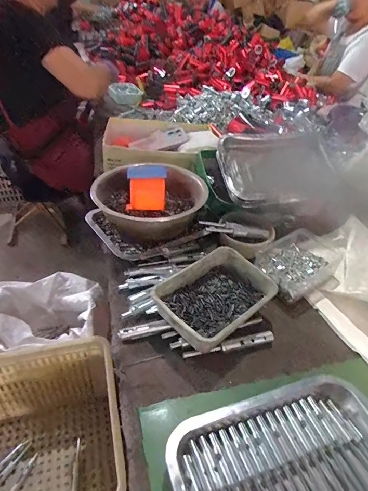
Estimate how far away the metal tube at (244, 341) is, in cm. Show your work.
Edge pixels: (220, 348), (273, 335)
Real size ≈ 8.2 cm
Size in the image = √((273 - 220)² + (348 - 335)²) = 55 px
Focal length ≈ 310 px
Depth = focal length · real size / size in the image = 310 · 8.2 / 55 = 46.2 cm
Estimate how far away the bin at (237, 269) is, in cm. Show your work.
Edge pixels: (173, 328), (250, 262)
Real size ≈ 16.2 cm
Size in the image = √((250 - 173)² + (328 - 262)²) = 101 px
Depth = focal length · real size / size in the image = 310 · 16.2 / 101 = 49.7 cm
